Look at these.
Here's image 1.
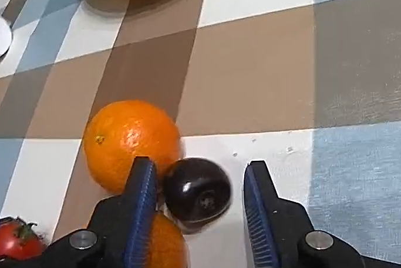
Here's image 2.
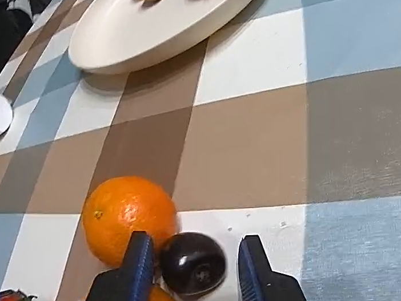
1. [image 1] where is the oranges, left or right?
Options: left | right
left
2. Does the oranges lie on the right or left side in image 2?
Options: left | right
left
